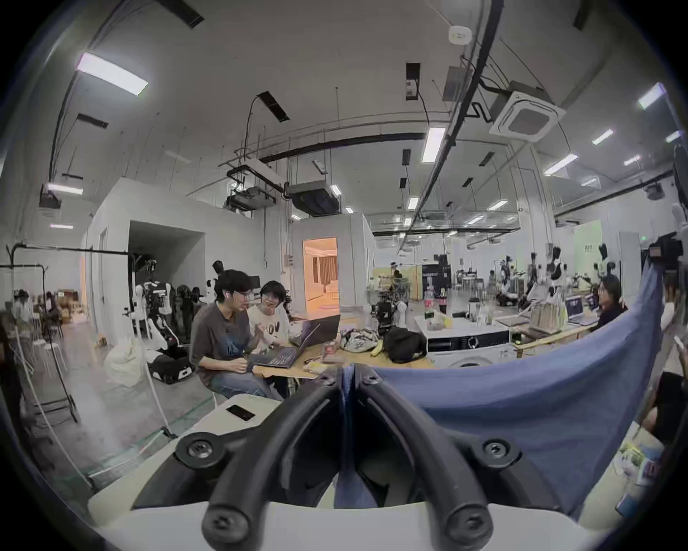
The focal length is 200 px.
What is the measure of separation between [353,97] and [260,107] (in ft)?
7.286

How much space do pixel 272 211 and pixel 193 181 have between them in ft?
11.870

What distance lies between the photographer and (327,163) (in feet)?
21.058

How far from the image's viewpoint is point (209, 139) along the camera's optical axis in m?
4.131

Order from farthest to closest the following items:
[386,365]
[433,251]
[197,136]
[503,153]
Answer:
[433,251] → [503,153] → [197,136] → [386,365]

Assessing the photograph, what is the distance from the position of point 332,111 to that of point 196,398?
607.1 cm

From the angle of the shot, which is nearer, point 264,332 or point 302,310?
point 264,332

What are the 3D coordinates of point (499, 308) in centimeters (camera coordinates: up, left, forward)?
(-92.6, -442.9, 470.0)

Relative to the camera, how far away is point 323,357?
1140mm

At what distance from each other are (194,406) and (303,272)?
5173 mm

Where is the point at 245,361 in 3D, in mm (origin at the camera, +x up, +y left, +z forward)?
(-510, 595, 1069)

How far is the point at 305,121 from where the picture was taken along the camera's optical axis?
430.4cm

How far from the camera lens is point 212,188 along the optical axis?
19.030 ft

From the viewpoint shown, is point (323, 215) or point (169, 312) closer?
point (169, 312)

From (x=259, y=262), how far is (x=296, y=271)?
1.195 metres

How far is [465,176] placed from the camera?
272.22 inches

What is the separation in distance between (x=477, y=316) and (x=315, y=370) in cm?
107.0

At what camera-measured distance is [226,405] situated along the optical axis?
2.650 ft

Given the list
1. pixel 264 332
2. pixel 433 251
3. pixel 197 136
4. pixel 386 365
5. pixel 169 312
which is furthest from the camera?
pixel 433 251

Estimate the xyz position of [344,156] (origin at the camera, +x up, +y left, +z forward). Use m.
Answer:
(4.029, 0.008, 6.116)

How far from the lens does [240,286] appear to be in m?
1.150

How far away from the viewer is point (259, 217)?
231.48 inches

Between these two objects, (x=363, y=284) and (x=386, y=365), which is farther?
(x=363, y=284)
